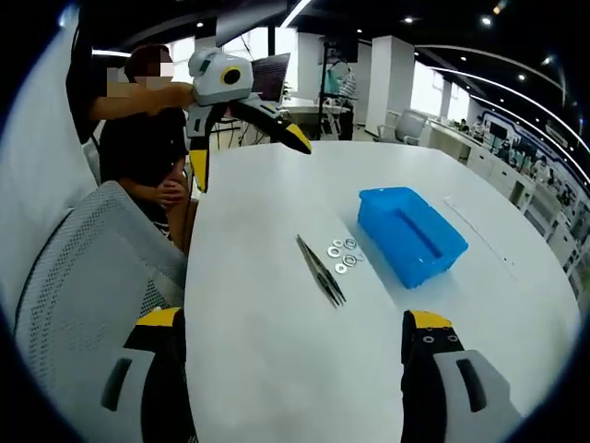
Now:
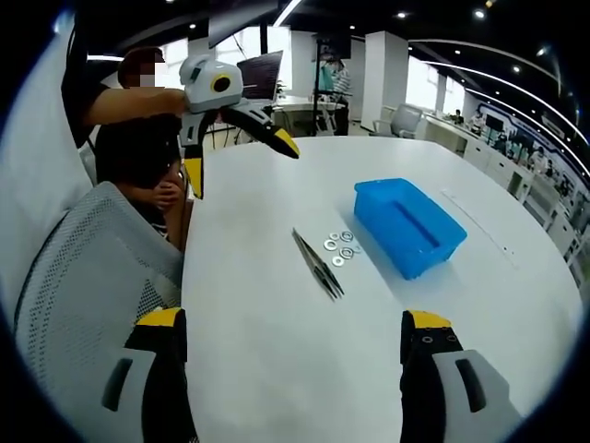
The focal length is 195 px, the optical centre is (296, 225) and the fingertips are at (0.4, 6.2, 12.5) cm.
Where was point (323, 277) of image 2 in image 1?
[326, 284]
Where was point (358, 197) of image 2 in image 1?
[362, 204]
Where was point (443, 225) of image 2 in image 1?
[445, 235]
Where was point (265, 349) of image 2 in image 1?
[267, 352]
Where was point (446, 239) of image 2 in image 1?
[448, 249]
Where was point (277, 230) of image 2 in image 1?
[280, 234]
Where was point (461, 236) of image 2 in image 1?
[462, 247]
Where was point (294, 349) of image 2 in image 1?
[296, 353]
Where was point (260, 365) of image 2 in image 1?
[261, 367]
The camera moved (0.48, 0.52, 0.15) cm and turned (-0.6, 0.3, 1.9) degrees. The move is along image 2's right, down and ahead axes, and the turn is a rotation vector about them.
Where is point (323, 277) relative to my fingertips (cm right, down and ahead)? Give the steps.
In image 1: (326, 284)
Lens distortion: small
With the camera's turn undone = (326, 284) rotated by (0.6, -0.3, -1.9) degrees = (327, 281)
Parallax in x = 327 - 323 = 4 px, too small to triangulate
Estimated depth ≈ 22.3 cm
Right of the camera ≈ 3.2 cm
Down from the camera ≈ 6.2 cm
From the fingertips = (right, down, depth) - fingertips = (3.2, 6.2, 22.3) - (0.4, 6.2, 12.5) = (2.8, 0.0, 9.8) cm
Would closing now pinch that exact spot? no
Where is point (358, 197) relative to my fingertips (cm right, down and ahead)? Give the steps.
In image 1: (362, 204)
Lens distortion: small
With the camera's turn undone = (362, 204) rotated by (0.6, -0.3, -1.9) degrees = (360, 200)
Parallax in y = 200 - 197 = 3 px, too small to triangulate
Estimated depth ≈ 29.3 cm
Right of the camera ≈ 9.7 cm
Down from the camera ≈ -4.4 cm
From the fingertips = (right, down, depth) - fingertips = (9.7, -4.4, 29.3) - (0.4, 6.2, 12.5) = (9.3, -10.6, 16.8) cm
Would closing now pinch that exact spot? no
